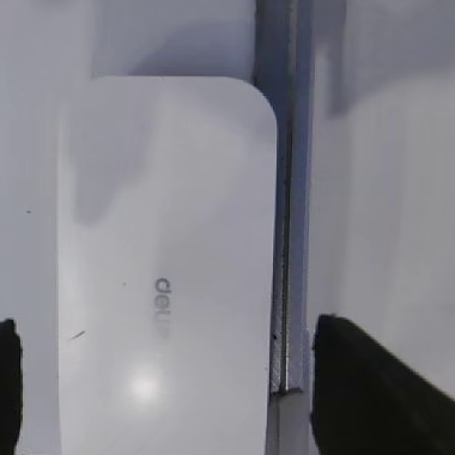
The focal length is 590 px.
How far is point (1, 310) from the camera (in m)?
0.208
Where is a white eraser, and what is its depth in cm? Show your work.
Pixel: (168, 164)
Edges: (59, 293), (271, 297)
Apparent size = √((271 - 59)² + (297 - 293)²) = 212 px
True size ≈ 6.2 cm
Depth = focal length × true size / apparent size = 590 × 6.2 / 212 = 17.3 cm
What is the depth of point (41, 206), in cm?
20.1
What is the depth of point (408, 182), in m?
0.200
